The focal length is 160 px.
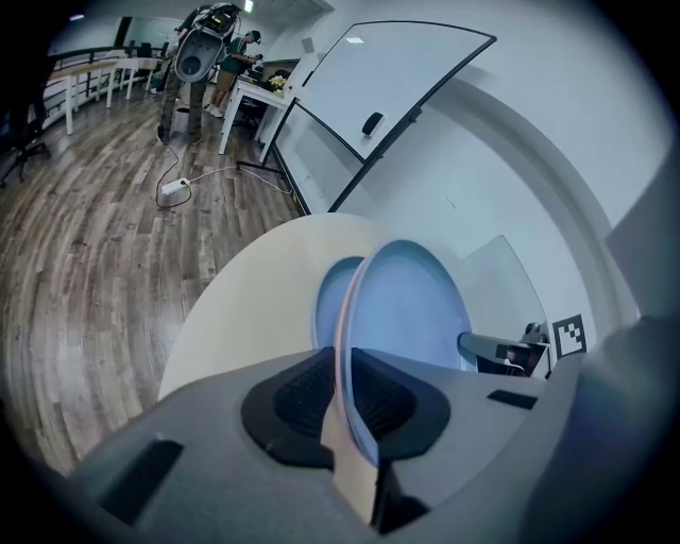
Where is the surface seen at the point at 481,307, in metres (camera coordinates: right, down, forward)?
(0.352, 0.093, 0.316)

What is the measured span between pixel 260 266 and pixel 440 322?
25.9 centimetres

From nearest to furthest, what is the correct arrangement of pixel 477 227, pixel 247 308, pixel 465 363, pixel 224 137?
pixel 247 308 < pixel 465 363 < pixel 477 227 < pixel 224 137

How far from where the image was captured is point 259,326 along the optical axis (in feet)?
0.49

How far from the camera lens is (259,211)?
48.56 inches

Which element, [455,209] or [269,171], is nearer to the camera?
[455,209]

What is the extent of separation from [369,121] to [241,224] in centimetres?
105.5

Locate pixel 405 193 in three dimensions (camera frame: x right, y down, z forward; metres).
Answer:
(0.370, -0.431, 0.820)

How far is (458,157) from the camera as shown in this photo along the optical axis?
59.1 cm

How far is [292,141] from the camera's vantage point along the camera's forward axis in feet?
5.11

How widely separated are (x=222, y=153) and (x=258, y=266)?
2.12 meters

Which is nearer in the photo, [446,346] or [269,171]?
[446,346]

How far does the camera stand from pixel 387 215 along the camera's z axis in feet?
3.00

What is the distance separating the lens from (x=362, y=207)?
103.0 cm

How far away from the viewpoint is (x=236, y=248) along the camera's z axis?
95.8 centimetres

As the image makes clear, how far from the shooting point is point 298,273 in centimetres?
21.8

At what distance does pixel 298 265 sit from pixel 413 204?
81.3cm
